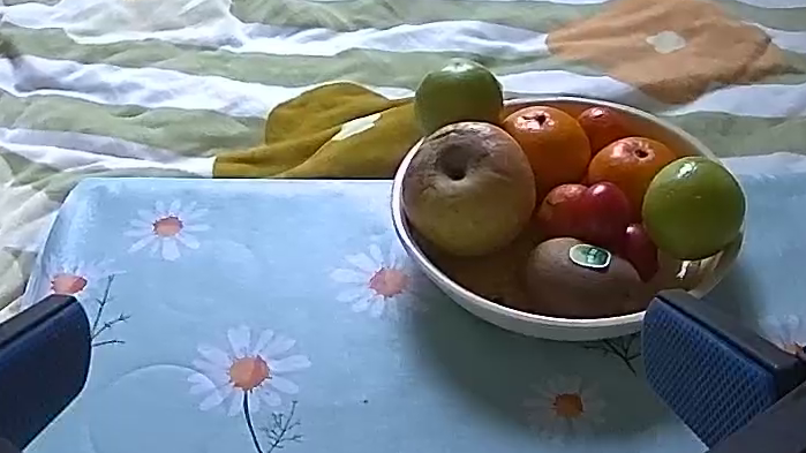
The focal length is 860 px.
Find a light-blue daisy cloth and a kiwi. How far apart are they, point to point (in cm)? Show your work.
Light-blue daisy cloth: at (285, 382), depth: about 42.2 cm
Kiwi: at (566, 277), depth: about 41.6 cm
Offset in the image plane: about 15.1 cm
Depth offset = 42.2 - 41.6 = 0.6 cm
Straight-line distance = sqrt(offset in the image plane^2 + depth offset^2) = sqrt(15.1^2 + 0.6^2) = 15.1 cm
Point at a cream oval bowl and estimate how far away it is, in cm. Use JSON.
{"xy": [465, 297], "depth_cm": 41.6}
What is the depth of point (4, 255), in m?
0.778
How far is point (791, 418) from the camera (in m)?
0.081
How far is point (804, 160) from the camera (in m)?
0.808
